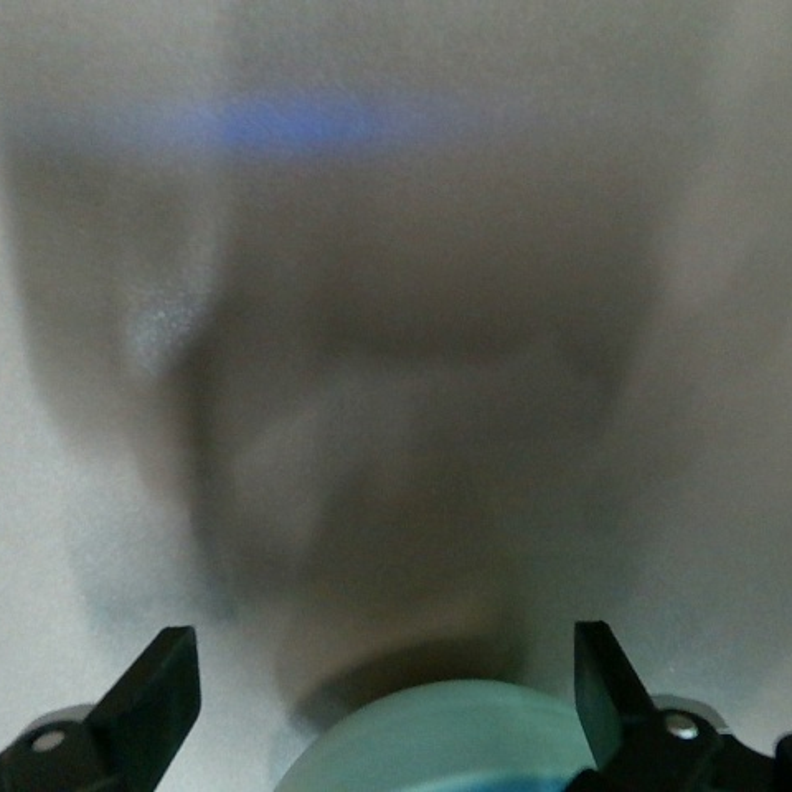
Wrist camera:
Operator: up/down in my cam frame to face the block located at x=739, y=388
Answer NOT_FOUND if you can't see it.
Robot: NOT_FOUND
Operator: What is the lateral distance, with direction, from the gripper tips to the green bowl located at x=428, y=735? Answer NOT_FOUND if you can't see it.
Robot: 1.0 cm right
